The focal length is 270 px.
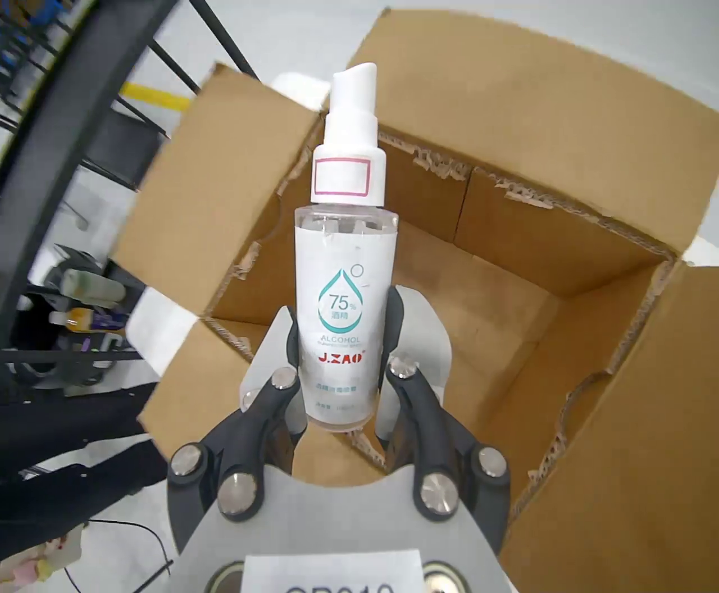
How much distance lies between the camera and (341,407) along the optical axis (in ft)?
0.335

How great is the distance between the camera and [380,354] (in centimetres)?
10.4

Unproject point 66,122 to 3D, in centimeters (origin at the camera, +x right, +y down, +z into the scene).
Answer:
(-50.8, -28.6, 43.2)

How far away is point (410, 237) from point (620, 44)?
136.7cm

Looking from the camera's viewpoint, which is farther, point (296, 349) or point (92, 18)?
point (92, 18)

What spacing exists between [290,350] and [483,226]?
0.813ft

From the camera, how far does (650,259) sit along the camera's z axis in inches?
6.84

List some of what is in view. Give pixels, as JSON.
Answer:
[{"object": "clear alcohol spray bottle", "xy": [342, 270]}]

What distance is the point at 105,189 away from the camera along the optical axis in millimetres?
1352

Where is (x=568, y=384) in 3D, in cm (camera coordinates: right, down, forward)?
(16.9, 7.9, 20.5)

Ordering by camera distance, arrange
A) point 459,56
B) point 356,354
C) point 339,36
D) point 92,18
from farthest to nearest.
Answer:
1. point 339,36
2. point 92,18
3. point 459,56
4. point 356,354

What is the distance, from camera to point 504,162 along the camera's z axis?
20.1cm

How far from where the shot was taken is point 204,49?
1.381m

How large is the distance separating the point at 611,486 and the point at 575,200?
0.191 metres

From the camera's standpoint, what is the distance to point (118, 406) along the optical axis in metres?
0.748

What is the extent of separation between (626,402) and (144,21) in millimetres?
800

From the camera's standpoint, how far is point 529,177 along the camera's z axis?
194 mm

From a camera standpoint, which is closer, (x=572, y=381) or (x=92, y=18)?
(x=572, y=381)
